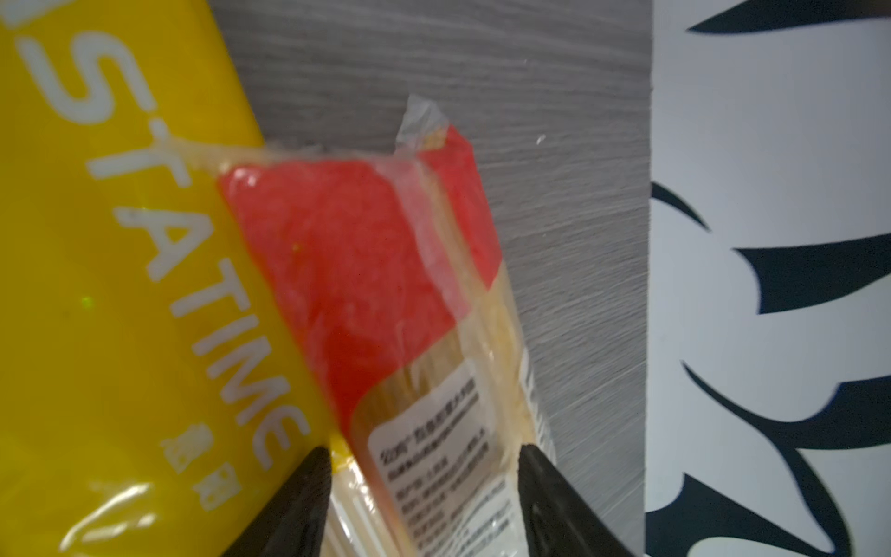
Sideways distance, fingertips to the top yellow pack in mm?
58 mm left
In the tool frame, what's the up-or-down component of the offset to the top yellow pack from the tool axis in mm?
30 mm up
